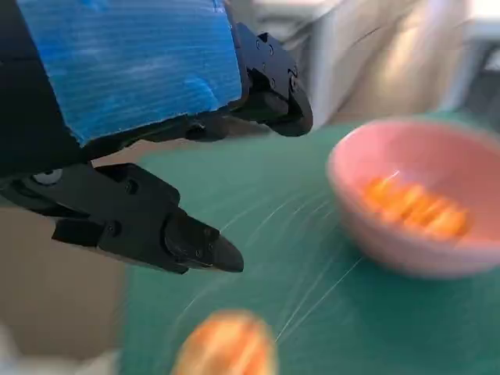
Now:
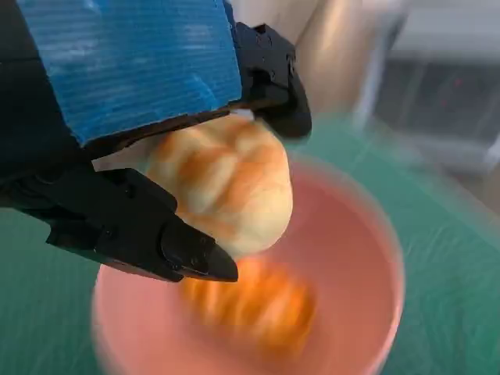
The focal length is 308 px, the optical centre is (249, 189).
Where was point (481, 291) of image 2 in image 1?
out of view
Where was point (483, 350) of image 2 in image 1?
out of view
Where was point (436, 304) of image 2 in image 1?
out of view
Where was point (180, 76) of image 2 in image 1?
on the gripper
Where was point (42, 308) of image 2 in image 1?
[232, 208]
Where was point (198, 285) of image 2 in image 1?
[380, 192]
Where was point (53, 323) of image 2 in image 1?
[244, 218]
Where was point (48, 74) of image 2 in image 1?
on the gripper
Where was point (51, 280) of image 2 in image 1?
[232, 193]
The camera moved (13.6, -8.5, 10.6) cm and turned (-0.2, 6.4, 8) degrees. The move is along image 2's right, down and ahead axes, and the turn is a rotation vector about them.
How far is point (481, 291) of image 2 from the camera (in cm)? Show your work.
In image 1: out of view, so can't triangulate
Depth ≈ 28.0 cm
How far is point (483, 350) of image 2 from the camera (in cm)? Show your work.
In image 1: out of view, so can't triangulate
Depth ≈ 24.3 cm
